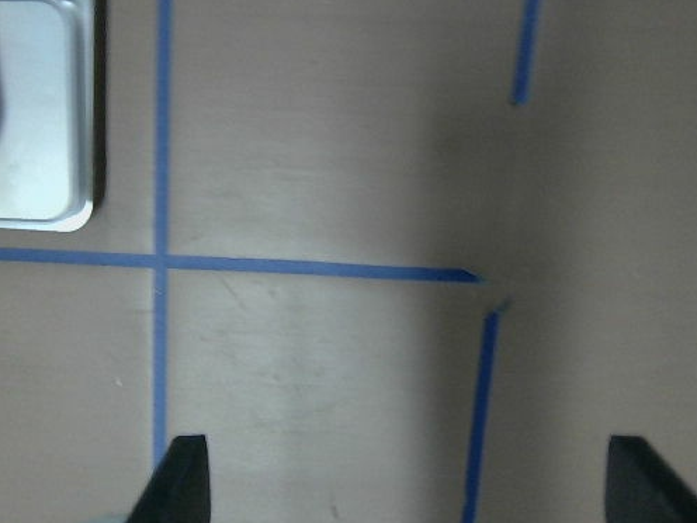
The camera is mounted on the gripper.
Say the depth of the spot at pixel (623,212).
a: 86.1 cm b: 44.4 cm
b

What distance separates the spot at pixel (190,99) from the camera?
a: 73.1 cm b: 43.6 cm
b

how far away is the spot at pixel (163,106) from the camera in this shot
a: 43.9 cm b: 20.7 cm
a

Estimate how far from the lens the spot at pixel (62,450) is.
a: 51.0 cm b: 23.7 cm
a

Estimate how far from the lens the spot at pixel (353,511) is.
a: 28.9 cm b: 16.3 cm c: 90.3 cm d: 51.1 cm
d

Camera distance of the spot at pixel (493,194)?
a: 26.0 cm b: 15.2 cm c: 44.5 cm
c

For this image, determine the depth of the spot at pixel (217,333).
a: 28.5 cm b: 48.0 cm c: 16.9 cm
b

